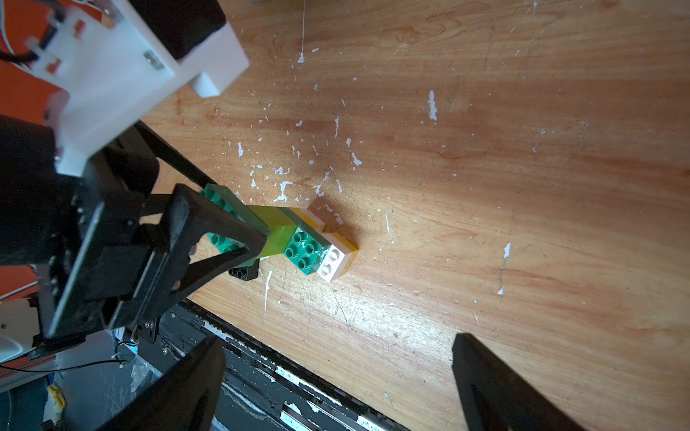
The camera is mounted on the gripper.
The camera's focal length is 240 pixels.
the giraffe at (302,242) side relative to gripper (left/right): left
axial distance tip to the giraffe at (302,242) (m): 0.126
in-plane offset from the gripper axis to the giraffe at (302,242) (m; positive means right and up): (-0.034, -0.038)
